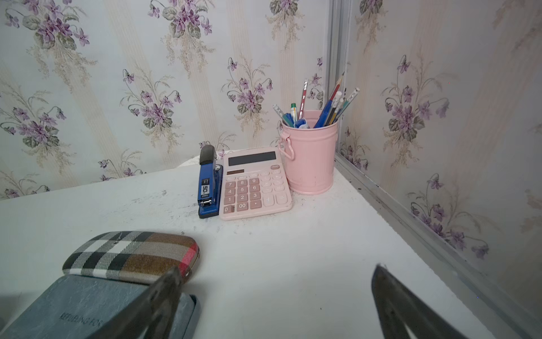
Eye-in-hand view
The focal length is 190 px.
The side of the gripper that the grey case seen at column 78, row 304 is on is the left.
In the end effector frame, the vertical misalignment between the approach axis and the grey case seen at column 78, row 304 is 101 millimeters down.
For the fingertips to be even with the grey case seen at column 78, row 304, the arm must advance 44 millimeters.
